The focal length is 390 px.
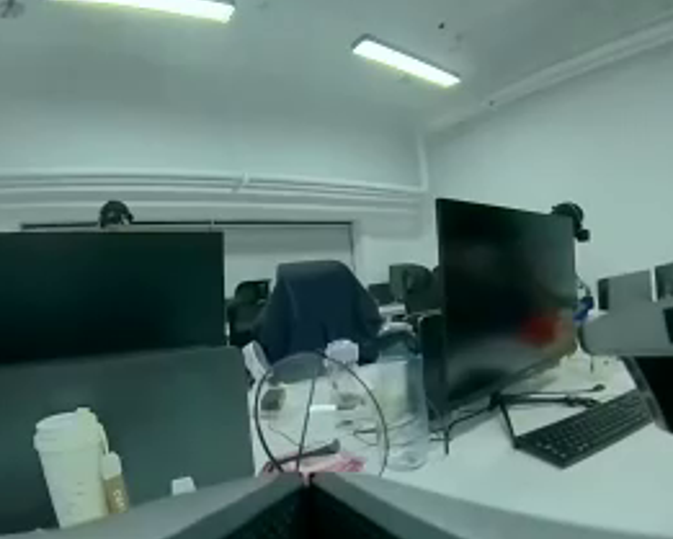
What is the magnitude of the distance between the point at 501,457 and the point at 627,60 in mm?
3543

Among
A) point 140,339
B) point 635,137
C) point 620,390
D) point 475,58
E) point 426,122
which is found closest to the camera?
point 140,339

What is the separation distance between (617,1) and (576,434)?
3.726 m

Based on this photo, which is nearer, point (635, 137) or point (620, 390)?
point (620, 390)

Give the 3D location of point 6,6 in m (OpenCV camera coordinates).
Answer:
(-1.960, -1.634, 1.613)

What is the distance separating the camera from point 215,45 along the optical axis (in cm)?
301.5

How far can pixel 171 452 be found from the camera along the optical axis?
518 millimetres

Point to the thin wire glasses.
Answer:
(318,411)

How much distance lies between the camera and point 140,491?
1.595ft

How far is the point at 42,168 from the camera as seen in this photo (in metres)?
2.373

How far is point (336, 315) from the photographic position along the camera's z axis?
4.929ft

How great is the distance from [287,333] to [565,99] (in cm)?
331.5

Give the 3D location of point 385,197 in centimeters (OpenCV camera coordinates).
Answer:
(53.7, -78.3, 418.8)

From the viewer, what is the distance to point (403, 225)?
4431 mm

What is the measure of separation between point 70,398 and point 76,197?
2848 millimetres

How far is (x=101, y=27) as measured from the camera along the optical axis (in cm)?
247.4

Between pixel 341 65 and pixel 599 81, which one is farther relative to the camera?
pixel 341 65

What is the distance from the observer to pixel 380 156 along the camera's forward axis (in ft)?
13.673
